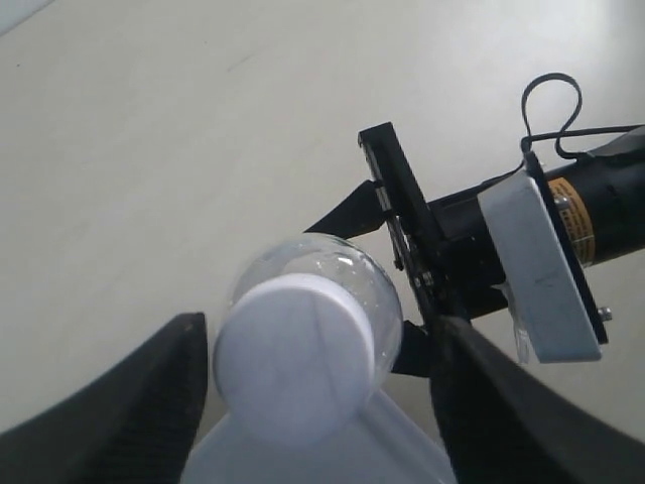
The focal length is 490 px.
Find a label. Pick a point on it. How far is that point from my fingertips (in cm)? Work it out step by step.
Where the fingertips would meet: at (327, 352), depth ≈ 12.0 cm
Label: at (576, 219), depth ≈ 23.1 cm
Forward = object depth - fingertip depth = 23.1 - 12.0 = 11.1 cm
Right of the fingertips ≈ 11.7 cm
Down from the fingertips ≈ -3.2 cm
Straight-line distance = sqrt(forward^2 + right^2 + down^2) = sqrt(11.1^2 + 11.7^2 + (-3.2)^2) = 16.4 cm
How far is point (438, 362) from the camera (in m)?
0.114
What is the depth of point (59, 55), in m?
0.364
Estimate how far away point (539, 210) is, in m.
0.178
